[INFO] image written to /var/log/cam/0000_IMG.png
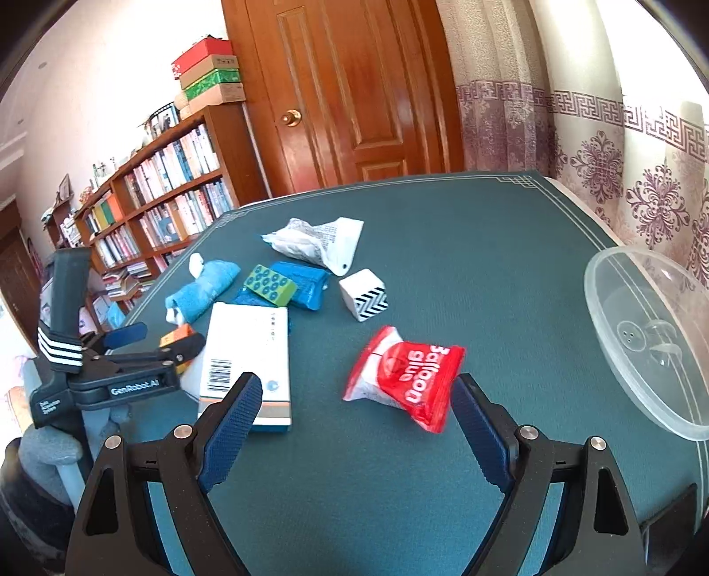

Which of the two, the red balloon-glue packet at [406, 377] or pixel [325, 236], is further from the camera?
Pixel [325, 236].
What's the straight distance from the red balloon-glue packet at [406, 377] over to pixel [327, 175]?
About 102.9 centimeters.
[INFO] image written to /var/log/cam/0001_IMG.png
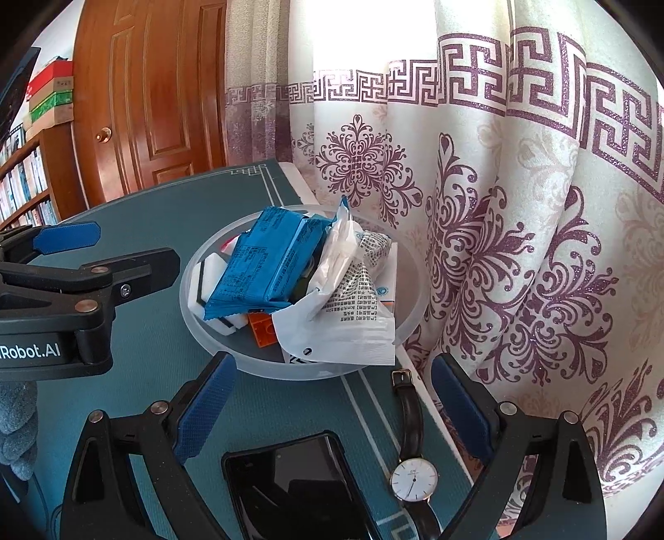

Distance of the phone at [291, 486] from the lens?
About 11.1 centimeters.
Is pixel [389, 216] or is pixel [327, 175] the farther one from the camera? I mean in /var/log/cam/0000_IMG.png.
Pixel [327, 175].
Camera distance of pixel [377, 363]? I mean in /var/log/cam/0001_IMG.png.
About 13.4 centimeters.
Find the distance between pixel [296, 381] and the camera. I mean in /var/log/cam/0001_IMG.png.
About 17.4 centimeters.
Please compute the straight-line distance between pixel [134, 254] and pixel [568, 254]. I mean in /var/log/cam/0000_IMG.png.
About 182.8 centimeters.
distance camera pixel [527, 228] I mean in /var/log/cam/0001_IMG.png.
About 8.9 centimeters.
